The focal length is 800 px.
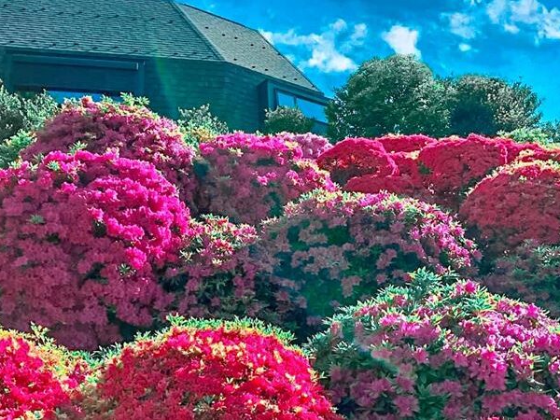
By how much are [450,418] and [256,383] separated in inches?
40.1

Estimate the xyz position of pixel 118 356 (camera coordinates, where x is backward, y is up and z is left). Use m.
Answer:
(-4.26, -0.78, 0.86)

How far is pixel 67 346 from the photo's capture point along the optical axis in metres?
5.91

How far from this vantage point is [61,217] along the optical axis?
20.9 ft

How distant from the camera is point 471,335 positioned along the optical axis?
4390 millimetres

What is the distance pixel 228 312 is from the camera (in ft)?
20.7

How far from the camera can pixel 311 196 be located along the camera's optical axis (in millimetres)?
7173

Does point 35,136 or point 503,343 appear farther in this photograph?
point 35,136

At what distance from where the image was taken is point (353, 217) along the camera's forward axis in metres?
6.85

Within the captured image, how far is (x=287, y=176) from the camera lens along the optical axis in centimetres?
859

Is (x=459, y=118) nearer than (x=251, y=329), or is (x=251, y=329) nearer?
(x=251, y=329)

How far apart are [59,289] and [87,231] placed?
0.54 m

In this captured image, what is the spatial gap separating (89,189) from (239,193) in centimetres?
199

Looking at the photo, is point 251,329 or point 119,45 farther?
point 119,45

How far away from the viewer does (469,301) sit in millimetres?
4707

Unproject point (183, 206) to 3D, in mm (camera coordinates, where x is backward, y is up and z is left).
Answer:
(-7255, 30, 876)

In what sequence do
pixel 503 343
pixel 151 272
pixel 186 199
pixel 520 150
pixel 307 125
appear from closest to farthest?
1. pixel 503 343
2. pixel 151 272
3. pixel 186 199
4. pixel 520 150
5. pixel 307 125

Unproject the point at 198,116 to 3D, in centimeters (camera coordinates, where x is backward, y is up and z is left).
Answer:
(-2459, 288, 251)

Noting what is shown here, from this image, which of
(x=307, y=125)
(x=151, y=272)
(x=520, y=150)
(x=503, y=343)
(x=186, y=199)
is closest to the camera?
(x=503, y=343)

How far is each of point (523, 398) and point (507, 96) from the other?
1049 inches

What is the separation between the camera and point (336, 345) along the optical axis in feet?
14.9

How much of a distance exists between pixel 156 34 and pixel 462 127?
40.3 feet

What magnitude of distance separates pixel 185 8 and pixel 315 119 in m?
8.04
